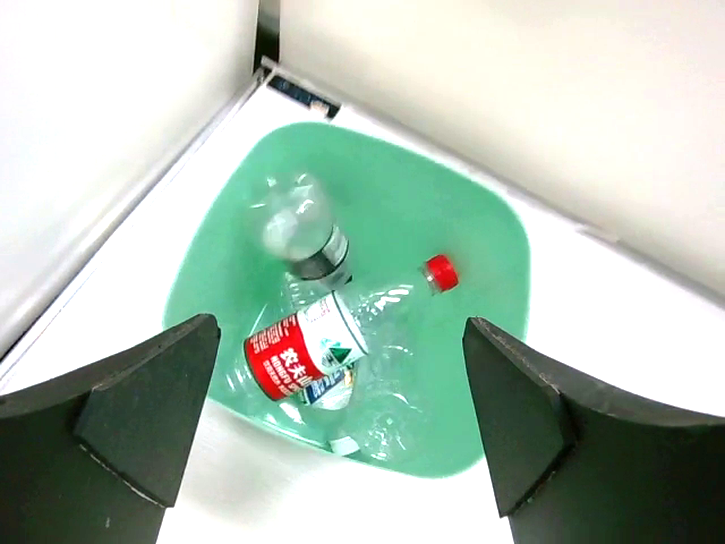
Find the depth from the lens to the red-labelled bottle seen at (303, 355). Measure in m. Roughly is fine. 0.37 m
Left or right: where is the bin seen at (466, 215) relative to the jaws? right
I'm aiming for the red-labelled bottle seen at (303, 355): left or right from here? left
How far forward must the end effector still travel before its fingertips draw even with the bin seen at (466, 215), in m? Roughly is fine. 0.17 m
